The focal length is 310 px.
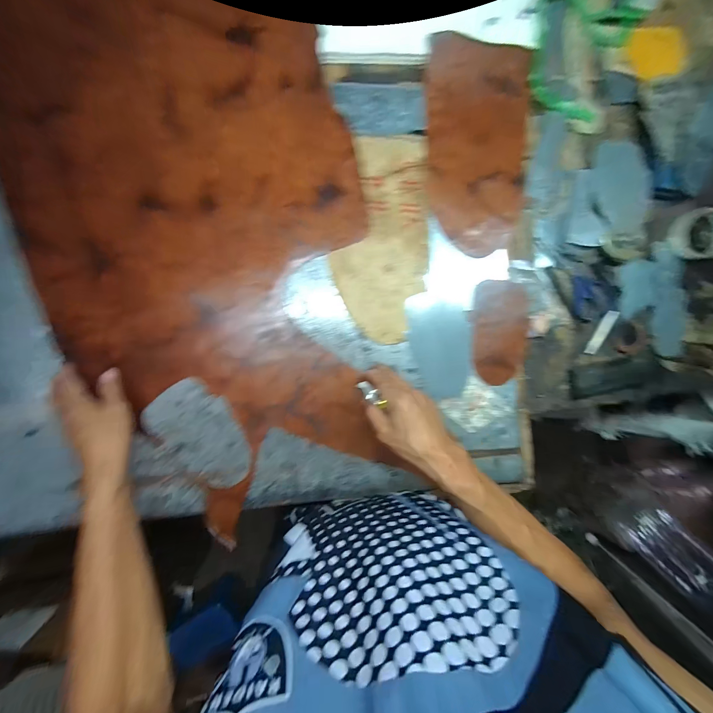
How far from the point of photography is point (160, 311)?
1.467 feet

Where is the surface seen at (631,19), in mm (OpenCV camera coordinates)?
(477, -585, 538)

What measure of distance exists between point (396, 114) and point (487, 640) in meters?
0.628

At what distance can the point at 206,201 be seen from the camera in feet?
1.464

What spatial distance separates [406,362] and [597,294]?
0.362 m

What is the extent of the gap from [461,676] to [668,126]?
84.5 centimetres

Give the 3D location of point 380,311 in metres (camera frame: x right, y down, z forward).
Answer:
(0.037, -0.069, 0.474)

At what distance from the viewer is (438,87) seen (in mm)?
487

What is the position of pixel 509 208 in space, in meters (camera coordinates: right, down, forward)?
(0.243, -0.235, 0.494)

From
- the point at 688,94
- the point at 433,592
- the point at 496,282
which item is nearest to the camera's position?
the point at 433,592

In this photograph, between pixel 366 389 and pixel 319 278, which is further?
pixel 319 278

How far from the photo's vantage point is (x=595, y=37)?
51.7cm

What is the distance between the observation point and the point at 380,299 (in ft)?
1.553

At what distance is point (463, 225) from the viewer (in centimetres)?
48.9

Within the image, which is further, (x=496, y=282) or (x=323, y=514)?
(x=496, y=282)

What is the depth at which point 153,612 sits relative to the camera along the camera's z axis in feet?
1.034

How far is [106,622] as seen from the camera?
0.285 metres

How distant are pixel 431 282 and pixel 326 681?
0.459 metres

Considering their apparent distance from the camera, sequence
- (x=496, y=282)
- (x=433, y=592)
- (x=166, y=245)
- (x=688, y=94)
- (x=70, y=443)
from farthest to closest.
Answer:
(x=688, y=94) > (x=496, y=282) > (x=166, y=245) > (x=70, y=443) > (x=433, y=592)

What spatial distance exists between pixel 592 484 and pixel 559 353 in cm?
123.4

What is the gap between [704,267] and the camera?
0.607 meters

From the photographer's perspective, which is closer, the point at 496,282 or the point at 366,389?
the point at 366,389

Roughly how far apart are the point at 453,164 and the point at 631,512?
5.171 ft
